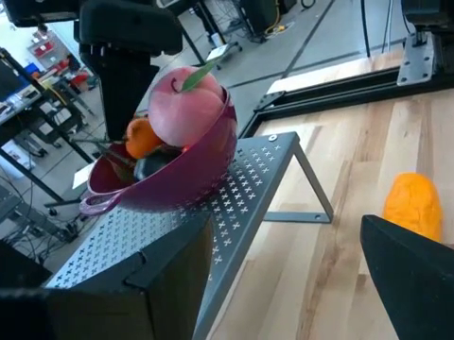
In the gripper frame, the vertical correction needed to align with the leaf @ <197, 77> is 43 mm up.
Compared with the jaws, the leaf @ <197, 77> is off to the left.
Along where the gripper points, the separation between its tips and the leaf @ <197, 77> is 171 mm.
